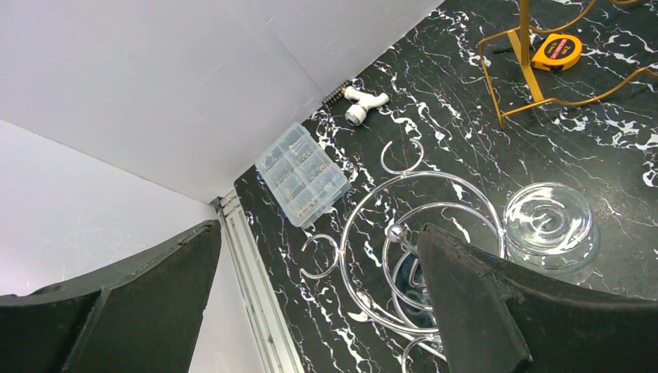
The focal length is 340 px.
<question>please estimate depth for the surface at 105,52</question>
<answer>About 52.0 cm from the camera.</answer>
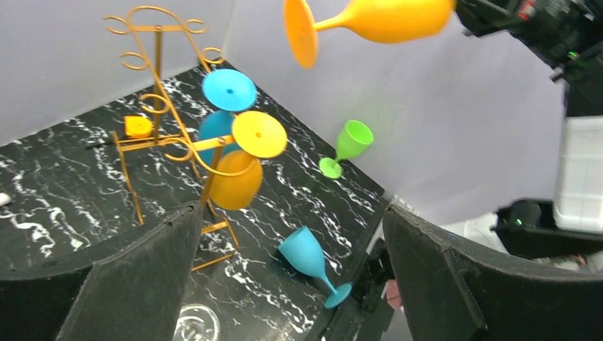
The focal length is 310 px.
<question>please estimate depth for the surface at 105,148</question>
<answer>About 67.7 cm from the camera.</answer>
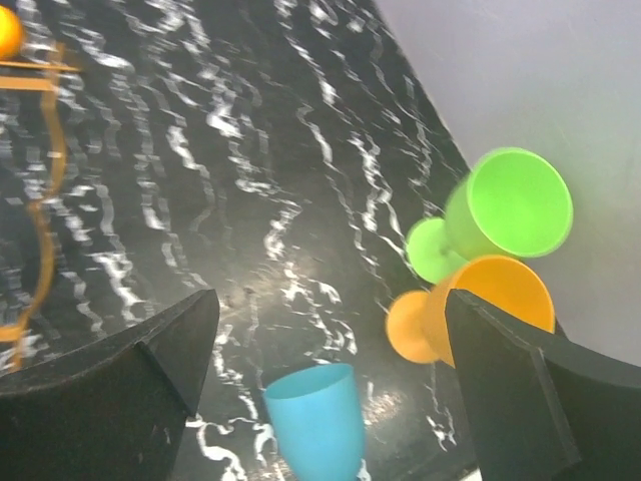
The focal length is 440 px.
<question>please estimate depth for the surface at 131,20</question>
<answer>About 50.0 cm from the camera.</answer>
